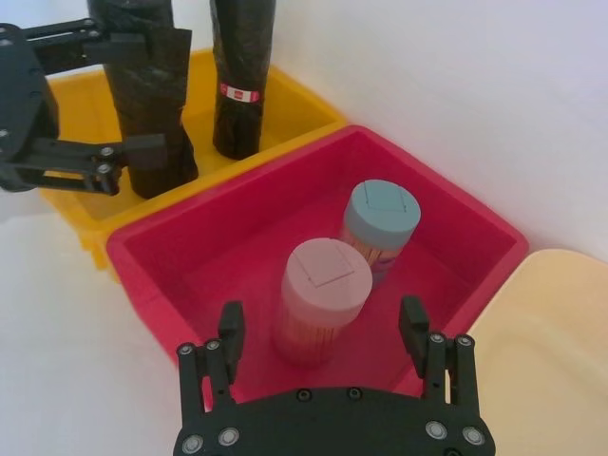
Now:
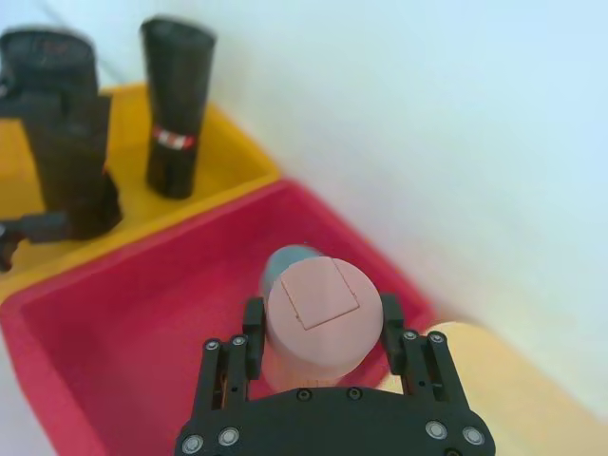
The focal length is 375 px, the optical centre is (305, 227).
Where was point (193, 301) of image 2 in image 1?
[273, 249]
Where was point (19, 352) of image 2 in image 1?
[129, 280]
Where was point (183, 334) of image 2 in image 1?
[268, 280]
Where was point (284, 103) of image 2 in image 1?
[345, 47]
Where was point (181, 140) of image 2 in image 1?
[248, 94]
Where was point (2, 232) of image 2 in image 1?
[111, 152]
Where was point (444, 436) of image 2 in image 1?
on the gripper
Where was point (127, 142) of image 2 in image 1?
[193, 110]
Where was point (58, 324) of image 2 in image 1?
[154, 266]
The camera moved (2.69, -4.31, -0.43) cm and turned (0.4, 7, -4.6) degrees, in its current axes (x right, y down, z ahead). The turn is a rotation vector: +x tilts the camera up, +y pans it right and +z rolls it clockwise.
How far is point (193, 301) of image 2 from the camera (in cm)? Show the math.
Match in image 1: (273, 249)
Lens distortion: small
With the camera's turn undone = (273, 249) rotated by (-0.4, -7, 4.6) degrees = (224, 248)
Parallax in y = 248 − 301 = -53 px
Pixels from centre = 248 − 227 = 21 px
Depth = (focal length × move down − pixels from centre × move ahead) / parallax = (375 × (-4.31) − 21 × (-0.43)) / (-53) = (-1616.25 − (-9.03)) / (-53) = -1607.22 / (-53) = 30.3 cm
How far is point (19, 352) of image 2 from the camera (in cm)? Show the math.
Match in image 1: (129, 280)
Lens distortion: small
With the camera's turn undone = (129, 280) rotated by (-0.4, -7, 4.6) degrees = (65, 269)
Parallax in y = 269 − 352 = -83 px
Pixels from centre = 269 − 227 = 42 px
Depth = (focal length × move down − pixels from centre × move ahead) / parallax = (375 × (-4.31) − 42 × (-0.43)) / (-83) = (-1616.25 − (-18.06)) / (-83) = -1598.19 / (-83) = 19.3 cm
